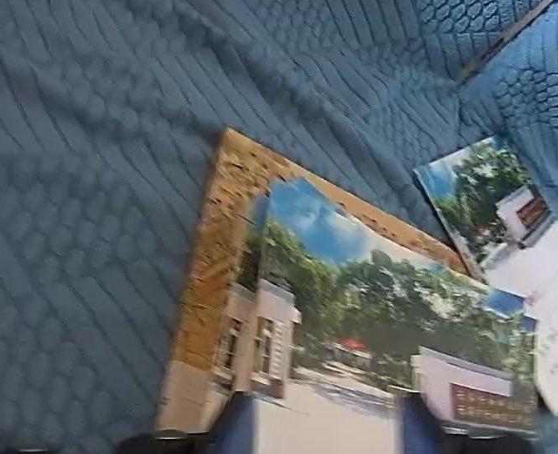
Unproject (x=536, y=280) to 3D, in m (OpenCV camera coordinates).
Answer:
(0.205, 0.041, 0.462)

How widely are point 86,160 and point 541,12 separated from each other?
0.390 meters

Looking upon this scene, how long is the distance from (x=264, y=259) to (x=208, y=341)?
0.046m

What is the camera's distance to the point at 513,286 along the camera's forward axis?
0.440 meters

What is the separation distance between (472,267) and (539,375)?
0.314 ft

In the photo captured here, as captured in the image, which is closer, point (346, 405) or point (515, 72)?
point (346, 405)

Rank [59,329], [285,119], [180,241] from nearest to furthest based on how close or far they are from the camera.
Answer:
[59,329] < [180,241] < [285,119]

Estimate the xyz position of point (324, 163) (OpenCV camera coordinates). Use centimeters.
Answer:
(2.8, -4.0, 38.6)

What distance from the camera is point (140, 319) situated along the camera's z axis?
0.271m

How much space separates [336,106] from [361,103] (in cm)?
2.9

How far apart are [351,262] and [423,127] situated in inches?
8.54

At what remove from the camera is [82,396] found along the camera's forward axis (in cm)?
23.9

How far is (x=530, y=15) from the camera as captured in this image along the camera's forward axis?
1.546 feet

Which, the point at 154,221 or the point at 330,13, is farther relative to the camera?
the point at 330,13

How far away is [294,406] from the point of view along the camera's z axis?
0.237m

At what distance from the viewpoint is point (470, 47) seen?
492mm

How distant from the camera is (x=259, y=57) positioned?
0.373m

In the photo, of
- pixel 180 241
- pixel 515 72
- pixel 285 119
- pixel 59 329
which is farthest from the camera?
pixel 515 72

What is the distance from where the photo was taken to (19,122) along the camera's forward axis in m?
0.277

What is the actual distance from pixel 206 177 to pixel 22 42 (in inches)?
4.91

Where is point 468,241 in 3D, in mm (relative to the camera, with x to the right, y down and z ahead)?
(135, 9, 427)

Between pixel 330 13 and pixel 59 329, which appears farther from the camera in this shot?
pixel 330 13

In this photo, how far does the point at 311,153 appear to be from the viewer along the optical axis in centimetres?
38.4
